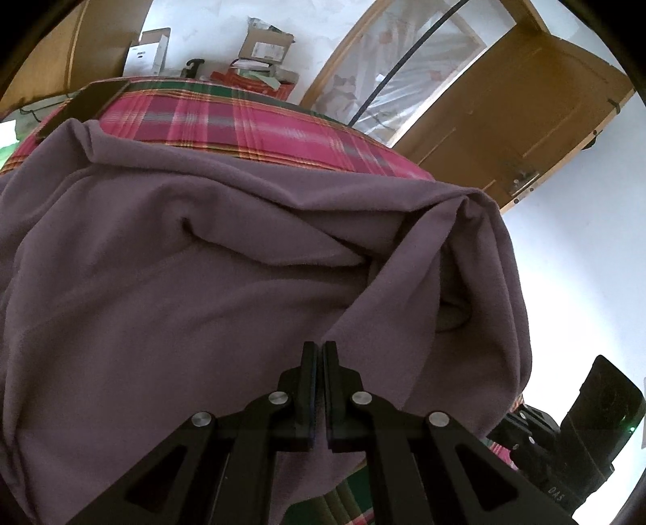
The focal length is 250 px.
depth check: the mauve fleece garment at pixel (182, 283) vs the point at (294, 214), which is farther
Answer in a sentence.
Comparing the point at (294, 214) and the mauve fleece garment at pixel (182, 283), the more distant object is the point at (294, 214).
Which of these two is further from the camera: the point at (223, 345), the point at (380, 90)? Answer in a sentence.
Of the point at (223, 345) and the point at (380, 90), the one farther from the camera is the point at (380, 90).
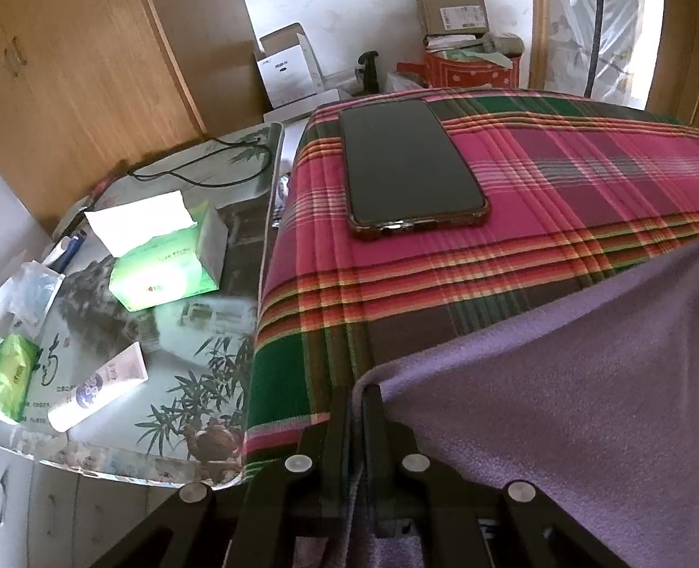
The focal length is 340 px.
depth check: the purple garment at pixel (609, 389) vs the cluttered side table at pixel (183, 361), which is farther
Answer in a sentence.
Comparing the cluttered side table at pixel (183, 361) and the purple garment at pixel (609, 389), the more distant object is the cluttered side table.
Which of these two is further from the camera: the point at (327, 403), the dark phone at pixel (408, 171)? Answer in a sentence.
Of the point at (327, 403) and the dark phone at pixel (408, 171), the one farther from the camera is the dark phone at pixel (408, 171).
